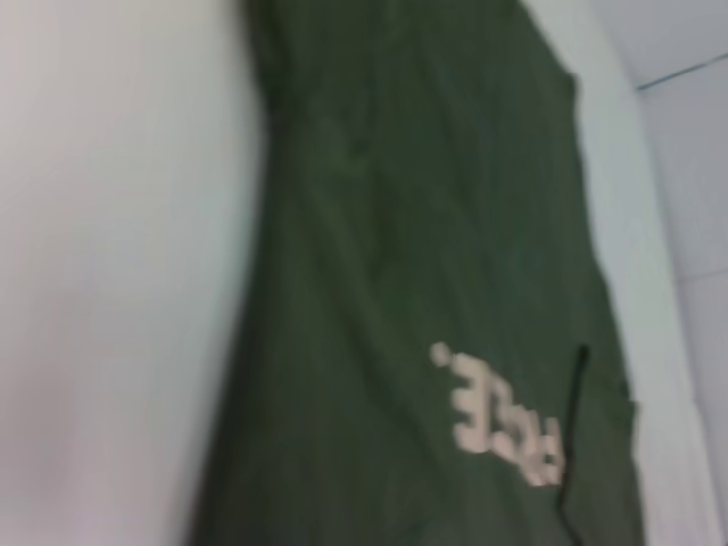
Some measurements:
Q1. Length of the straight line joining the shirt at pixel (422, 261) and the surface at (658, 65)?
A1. roughly 100.0 centimetres

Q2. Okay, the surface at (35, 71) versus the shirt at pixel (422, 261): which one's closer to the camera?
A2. the surface at (35, 71)

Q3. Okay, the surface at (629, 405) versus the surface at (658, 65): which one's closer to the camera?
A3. the surface at (629, 405)

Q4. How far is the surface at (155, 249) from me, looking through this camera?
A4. roughly 23.4 centimetres

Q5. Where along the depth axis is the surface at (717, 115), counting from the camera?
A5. roughly 114.4 centimetres

